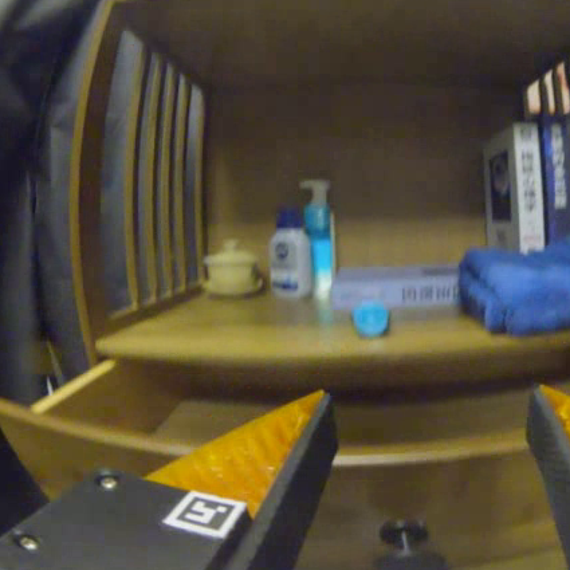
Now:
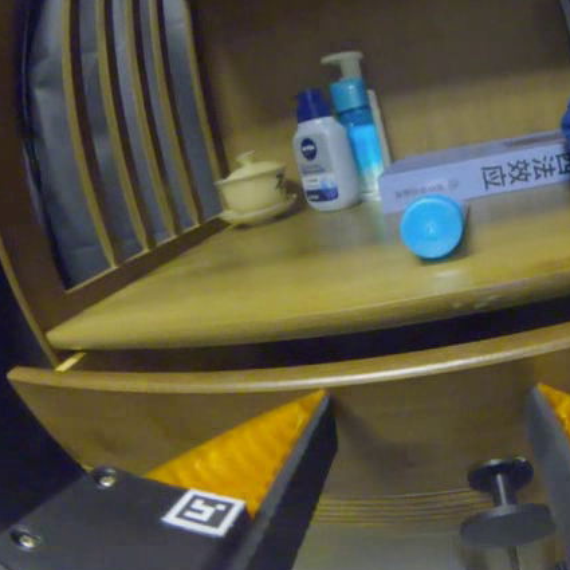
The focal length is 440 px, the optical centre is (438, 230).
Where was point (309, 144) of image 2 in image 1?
[282, 247]
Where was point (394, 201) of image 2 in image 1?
[341, 300]
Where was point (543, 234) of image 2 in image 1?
[438, 330]
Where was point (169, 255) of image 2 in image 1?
[166, 306]
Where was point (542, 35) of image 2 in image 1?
[466, 187]
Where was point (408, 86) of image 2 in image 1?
[359, 213]
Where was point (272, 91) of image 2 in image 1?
[256, 196]
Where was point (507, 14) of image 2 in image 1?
[442, 168]
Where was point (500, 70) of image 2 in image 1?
[427, 211]
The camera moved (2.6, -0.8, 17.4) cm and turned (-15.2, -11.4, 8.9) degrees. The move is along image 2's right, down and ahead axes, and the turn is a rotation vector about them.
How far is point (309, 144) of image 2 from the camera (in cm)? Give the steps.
In image 1: (282, 247)
Lens distortion: too large to triangulate
Estimated depth: about 40.8 cm
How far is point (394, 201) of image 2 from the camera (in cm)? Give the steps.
In image 1: (341, 300)
Lens distortion: too large to triangulate
Estimated depth: about 35.1 cm
